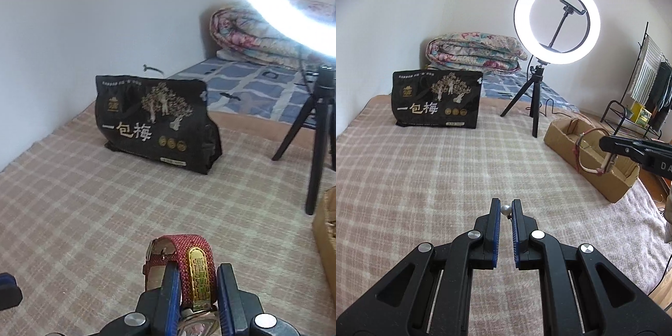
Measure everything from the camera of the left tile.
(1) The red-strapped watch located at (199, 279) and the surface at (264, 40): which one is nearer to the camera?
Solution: red-strapped watch located at (199, 279)
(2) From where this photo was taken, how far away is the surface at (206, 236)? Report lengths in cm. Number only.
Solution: 32.3
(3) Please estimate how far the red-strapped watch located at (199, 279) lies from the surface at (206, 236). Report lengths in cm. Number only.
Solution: 21.9
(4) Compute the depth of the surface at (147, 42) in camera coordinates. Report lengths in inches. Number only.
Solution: 33.7
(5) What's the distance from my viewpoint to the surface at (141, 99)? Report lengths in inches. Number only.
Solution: 17.5
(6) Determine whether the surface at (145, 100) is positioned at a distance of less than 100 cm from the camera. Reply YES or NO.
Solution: YES.
